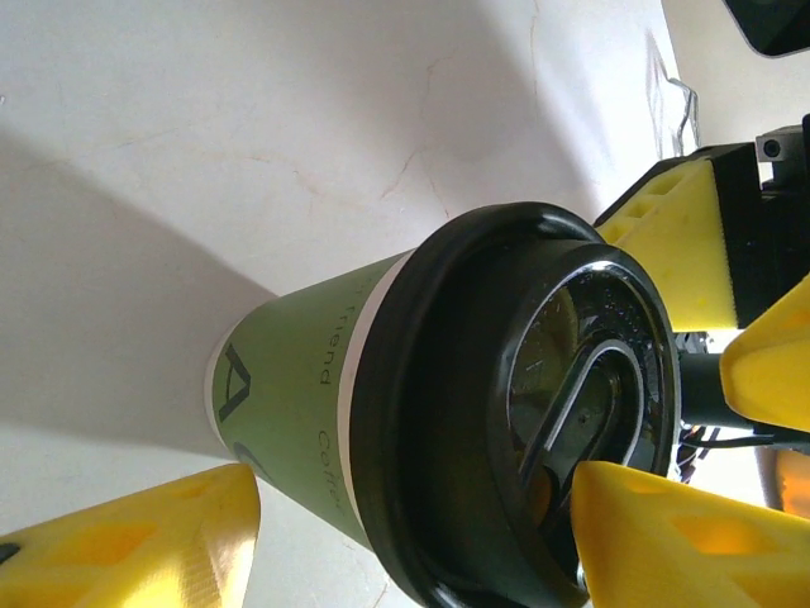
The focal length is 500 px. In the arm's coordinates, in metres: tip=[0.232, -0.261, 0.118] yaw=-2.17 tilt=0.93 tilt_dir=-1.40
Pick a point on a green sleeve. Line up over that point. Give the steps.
Green sleeve: at (304, 393)
Spot straight below the gripper: (414, 488)
Error right in the image ~ -0.011 m
Error up in the image ~ 0.018 m
Image right, in the arm's axes = (cos(yaw), sin(yaw)) = (cos(-2.17), sin(-2.17)) = (-0.564, -0.826)
Image up, in the arm's axes = (-sin(yaw), cos(yaw)) = (0.826, -0.564)
Move = error right * image right + error up * image up = -0.011 * (-0.564, -0.826) + 0.018 * (0.826, -0.564) = (0.021, -0.001) m
New position = tip + move = (0.232, -0.261) + (0.021, -0.001) = (0.253, -0.262) m
Distance to move = sqrt(0.021**2 + (-0.001)**2) = 0.021 m
Lined up before moving (within 0.02 m)? 0.021 >= 0.02, so no
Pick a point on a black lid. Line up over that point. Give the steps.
Black lid: at (508, 381)
Spot straight below the gripper: (414, 488)
Error right in the image ~ -0.004 m
Error up in the image ~ 0.020 m
Image right, in the arm's axes = (cos(yaw), sin(yaw)) = (cos(-2.17), sin(-2.17)) = (-0.564, -0.826)
Image up, in the arm's axes = (-sin(yaw), cos(yaw)) = (0.826, -0.564)
Move = error right * image right + error up * image up = -0.004 * (-0.564, -0.826) + 0.020 * (0.826, -0.564) = (0.019, -0.008) m
New position = tip + move = (0.232, -0.261) + (0.019, -0.008) = (0.251, -0.269) m
Distance to move = sqrt(0.019**2 + (-0.008)**2) = 0.021 m
Lined up before moving (within 0.02 m)? 0.021 >= 0.02, so no
